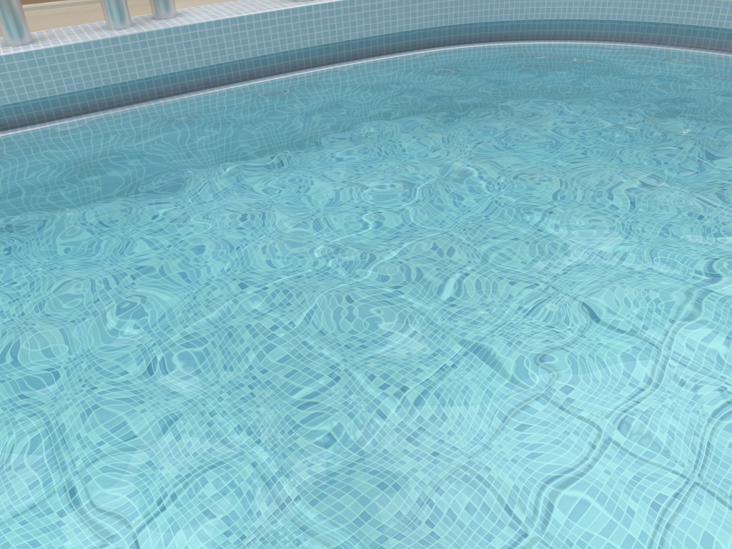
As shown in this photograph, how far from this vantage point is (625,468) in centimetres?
118

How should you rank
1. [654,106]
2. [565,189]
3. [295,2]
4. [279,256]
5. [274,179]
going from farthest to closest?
[295,2] → [654,106] → [274,179] → [565,189] → [279,256]

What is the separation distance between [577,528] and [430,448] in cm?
30

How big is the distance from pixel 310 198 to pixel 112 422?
105 centimetres

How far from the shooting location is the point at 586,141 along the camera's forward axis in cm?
243

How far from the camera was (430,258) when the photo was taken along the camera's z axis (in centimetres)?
181

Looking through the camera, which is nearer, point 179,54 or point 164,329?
point 164,329

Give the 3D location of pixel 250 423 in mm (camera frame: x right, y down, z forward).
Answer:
(-241, 311, 1323)

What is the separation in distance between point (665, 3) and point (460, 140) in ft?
5.42

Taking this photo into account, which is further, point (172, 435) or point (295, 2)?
point (295, 2)

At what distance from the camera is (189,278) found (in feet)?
5.86

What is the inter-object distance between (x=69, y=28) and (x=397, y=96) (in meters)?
1.57

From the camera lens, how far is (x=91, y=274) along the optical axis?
1829mm

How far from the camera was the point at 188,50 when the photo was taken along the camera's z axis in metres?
3.00

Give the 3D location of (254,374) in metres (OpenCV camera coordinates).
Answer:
(-0.25, 0.23, 1.44)

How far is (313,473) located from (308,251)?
0.80 meters

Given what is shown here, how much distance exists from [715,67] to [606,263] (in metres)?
1.96

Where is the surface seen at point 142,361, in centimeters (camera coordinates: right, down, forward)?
(-53, 21, 150)

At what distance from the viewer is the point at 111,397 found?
55.4 inches

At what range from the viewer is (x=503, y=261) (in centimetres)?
178

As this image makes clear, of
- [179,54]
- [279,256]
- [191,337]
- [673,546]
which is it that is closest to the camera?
[673,546]

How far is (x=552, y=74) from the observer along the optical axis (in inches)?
123

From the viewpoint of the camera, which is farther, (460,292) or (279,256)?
(279,256)
